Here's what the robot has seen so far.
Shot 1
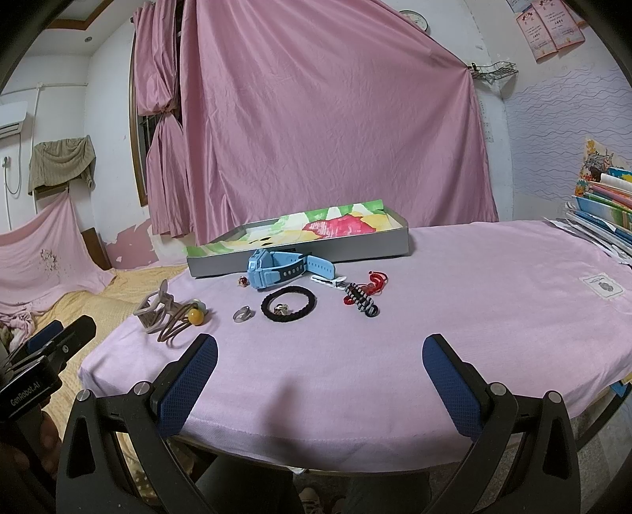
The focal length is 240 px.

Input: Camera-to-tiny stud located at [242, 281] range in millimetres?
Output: 305 millimeters
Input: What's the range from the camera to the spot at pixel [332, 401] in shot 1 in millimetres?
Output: 130 millimeters
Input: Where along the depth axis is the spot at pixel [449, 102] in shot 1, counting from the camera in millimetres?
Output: 871 millimeters
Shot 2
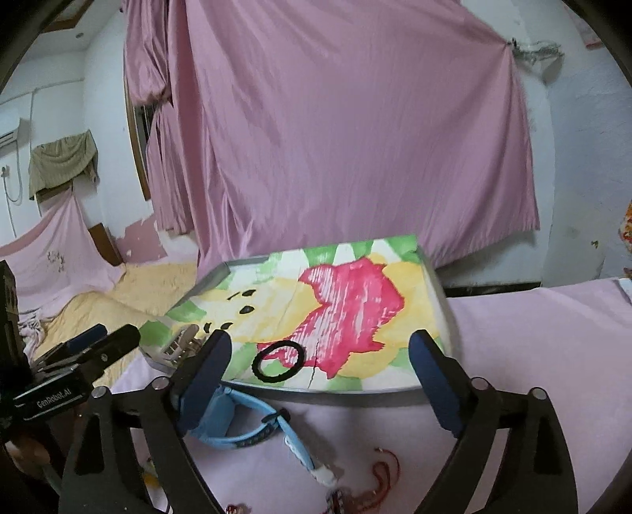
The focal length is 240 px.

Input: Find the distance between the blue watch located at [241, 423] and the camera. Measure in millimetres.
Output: 174 millimeters
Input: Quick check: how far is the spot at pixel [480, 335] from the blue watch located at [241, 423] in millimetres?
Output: 248 millimeters
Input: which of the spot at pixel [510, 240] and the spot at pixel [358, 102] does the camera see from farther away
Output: The spot at pixel [510, 240]
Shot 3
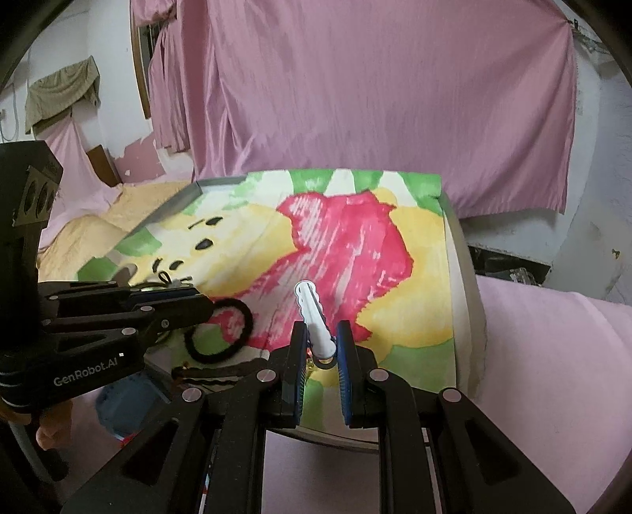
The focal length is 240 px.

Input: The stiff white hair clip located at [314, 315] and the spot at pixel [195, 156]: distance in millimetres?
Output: 1038 millimeters
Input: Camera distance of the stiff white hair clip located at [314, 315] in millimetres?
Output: 132 millimeters
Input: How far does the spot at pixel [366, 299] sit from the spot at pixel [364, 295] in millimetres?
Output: 3 millimeters
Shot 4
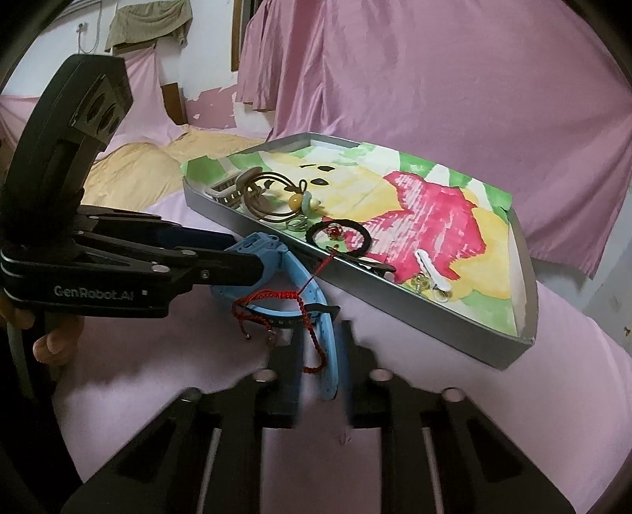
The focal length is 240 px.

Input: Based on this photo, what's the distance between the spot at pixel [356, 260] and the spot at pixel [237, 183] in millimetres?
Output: 124 millimeters
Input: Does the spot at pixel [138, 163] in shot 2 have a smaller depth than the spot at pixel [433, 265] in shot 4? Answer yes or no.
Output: No
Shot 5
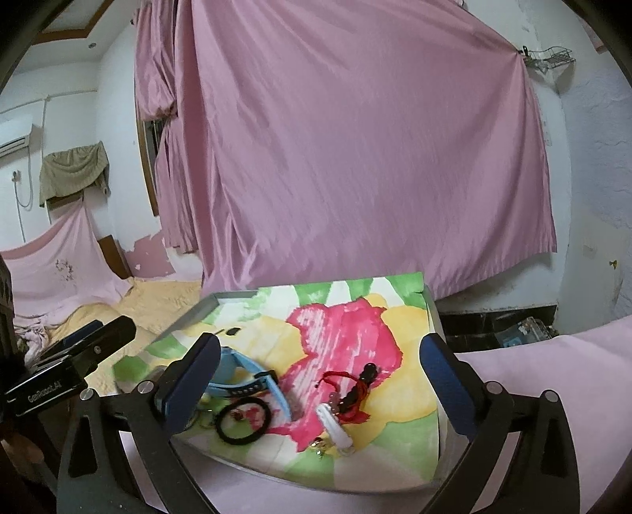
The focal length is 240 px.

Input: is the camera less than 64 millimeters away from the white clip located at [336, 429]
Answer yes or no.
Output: No
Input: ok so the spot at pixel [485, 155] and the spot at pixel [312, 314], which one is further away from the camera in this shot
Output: The spot at pixel [485, 155]
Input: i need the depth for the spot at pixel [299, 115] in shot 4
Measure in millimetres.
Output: 849 millimeters
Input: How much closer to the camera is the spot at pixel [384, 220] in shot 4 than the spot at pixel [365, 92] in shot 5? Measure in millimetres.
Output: 485 millimeters
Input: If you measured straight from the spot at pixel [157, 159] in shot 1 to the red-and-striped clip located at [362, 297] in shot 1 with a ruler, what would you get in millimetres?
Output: 1814 millimeters
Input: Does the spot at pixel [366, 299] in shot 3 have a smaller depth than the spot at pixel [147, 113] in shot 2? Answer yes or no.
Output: Yes
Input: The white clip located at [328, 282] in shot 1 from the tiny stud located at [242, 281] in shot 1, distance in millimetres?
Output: 113 millimeters
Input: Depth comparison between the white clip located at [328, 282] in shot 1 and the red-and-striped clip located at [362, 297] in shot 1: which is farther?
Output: The white clip
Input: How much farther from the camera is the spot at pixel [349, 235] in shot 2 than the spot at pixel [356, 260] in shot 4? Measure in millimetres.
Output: 793 millimeters
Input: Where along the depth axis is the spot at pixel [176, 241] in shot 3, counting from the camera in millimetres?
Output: 259 millimeters
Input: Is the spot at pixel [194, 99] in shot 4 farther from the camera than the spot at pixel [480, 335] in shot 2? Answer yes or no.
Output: Yes
